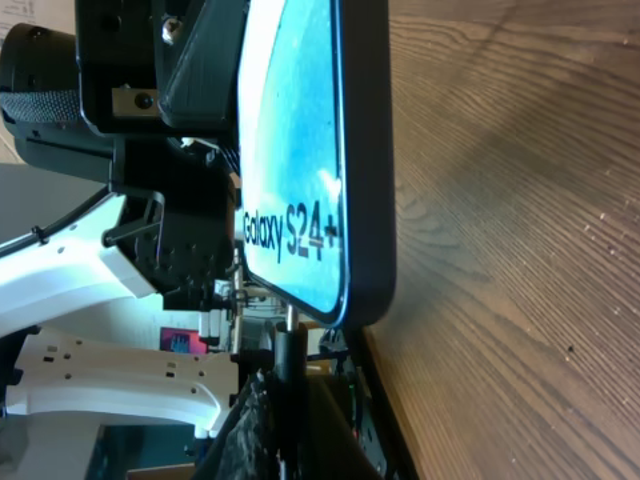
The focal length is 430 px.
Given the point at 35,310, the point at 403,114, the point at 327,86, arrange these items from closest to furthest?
1. the point at 327,86
2. the point at 35,310
3. the point at 403,114

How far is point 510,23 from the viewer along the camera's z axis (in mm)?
304

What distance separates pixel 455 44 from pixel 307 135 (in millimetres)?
357

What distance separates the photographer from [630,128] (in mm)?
214

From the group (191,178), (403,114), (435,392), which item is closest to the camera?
(191,178)

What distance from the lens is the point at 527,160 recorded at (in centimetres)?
28.1

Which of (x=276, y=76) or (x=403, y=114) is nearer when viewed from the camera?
(x=276, y=76)

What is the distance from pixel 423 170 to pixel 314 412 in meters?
0.371

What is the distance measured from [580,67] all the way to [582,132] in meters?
0.037

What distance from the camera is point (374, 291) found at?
5.9 cm

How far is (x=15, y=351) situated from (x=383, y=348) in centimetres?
35.6

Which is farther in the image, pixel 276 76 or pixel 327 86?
pixel 276 76

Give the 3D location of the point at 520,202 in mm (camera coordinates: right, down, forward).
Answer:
(129, -25, 284)

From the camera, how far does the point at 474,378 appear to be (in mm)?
319

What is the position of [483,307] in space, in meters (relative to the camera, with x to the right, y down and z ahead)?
(0.117, 0.048, 0.316)

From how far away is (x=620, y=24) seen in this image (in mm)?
222

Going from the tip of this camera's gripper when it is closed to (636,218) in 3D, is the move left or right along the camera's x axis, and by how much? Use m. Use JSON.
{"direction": "right", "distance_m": 0.153}

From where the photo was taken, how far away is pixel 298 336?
0.302 feet

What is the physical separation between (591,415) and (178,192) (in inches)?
9.74

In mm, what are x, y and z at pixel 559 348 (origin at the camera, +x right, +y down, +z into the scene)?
(133, 61, 246)

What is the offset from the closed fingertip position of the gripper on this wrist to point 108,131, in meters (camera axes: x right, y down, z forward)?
(-0.070, -0.073, 0.055)

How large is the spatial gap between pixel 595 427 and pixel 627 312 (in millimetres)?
61

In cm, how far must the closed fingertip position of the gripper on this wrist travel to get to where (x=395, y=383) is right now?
37.9

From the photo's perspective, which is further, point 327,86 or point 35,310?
point 35,310

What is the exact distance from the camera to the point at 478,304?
32.1 centimetres

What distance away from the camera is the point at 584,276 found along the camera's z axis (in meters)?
0.234

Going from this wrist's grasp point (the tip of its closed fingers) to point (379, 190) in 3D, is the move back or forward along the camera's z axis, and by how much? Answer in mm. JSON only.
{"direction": "back", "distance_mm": 37}
